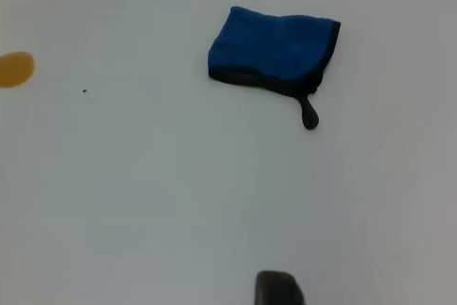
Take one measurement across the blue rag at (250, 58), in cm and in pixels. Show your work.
Physical size ≈ 11.7 cm
Edge pixels: (210, 49), (322, 74)
Apparent size = sqrt((322 - 210)^2 + (74 - 49)^2) = 115 px
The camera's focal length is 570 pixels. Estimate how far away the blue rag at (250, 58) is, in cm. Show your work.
Distance from the camera = focal length * physical size / apparent size = 570 * 11.7 / 115 = 58.0 cm
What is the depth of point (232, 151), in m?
0.551
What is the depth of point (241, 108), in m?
0.576
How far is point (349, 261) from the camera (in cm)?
48.5
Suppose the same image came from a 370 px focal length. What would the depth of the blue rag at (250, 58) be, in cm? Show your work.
Distance from the camera = focal length * physical size / apparent size = 370 * 11.7 / 115 = 37.6 cm
